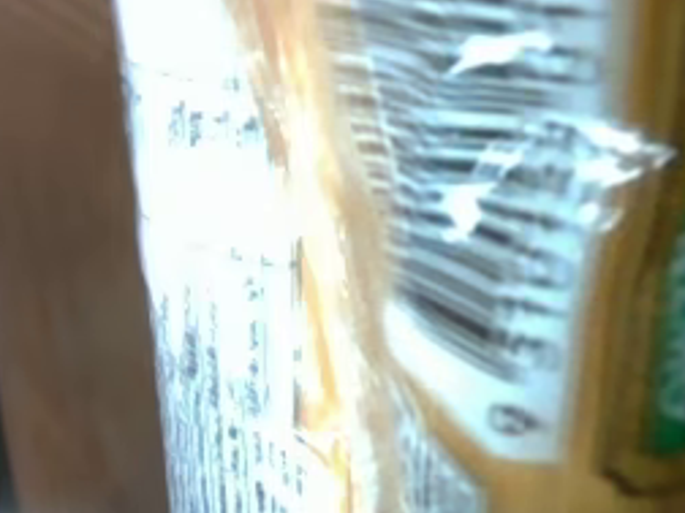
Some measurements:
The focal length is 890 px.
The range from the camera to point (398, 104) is 3 inches.
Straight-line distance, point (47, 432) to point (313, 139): 10 inches.
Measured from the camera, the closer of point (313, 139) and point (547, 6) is point (547, 6).
